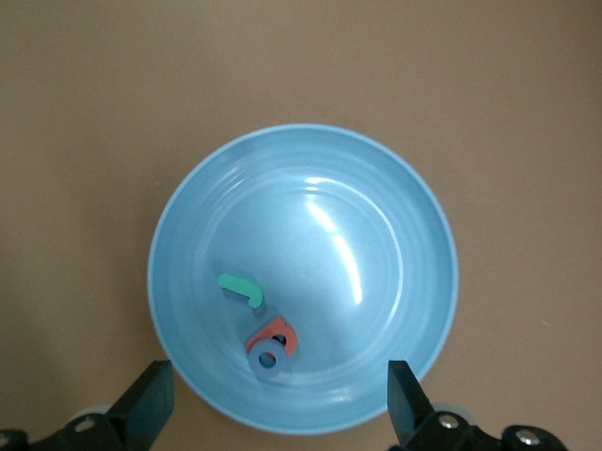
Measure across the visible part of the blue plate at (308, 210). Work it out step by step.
Real size ≈ 19.9 cm
Opposite edges: (193, 388), (411, 169)
Size in the image = √((411 − 193)² + (388 − 169)²) = 309 px
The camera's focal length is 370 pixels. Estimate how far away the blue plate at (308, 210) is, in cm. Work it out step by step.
Distance = focal length × real size / size in the image = 370 × 19.9 / 309 = 23.8 cm
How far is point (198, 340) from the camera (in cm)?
24.3
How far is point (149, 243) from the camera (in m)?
0.256
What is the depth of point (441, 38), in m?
0.270
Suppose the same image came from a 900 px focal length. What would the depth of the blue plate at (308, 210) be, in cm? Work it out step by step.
Distance = focal length × real size / size in the image = 900 × 19.9 / 309 = 58.0 cm
